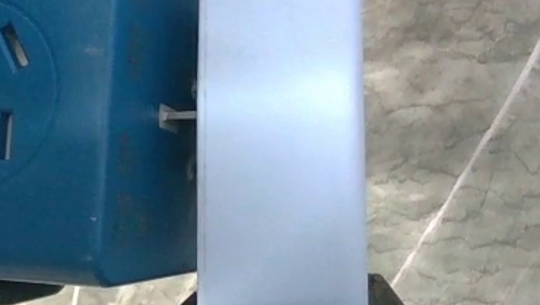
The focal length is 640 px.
Input: What's the distance to the surface at [495, 16] from the camera position?
Output: 8.6 inches
Input: depth of the surface at [254, 72]
Output: 4.1 inches
Input: The surface at [206, 126]: more than 1.8 inches from the lens or not? True or false?
Output: true
Input: How far back from the lens is the surface at [511, 83]?
Output: 8.3 inches
Input: is the surface at [421, 194] more distant from the lens than the surface at [210, 209]
True or false?
Output: true
Input: what is distance of the surface at [434, 161] to the camera
Output: 8.6 inches
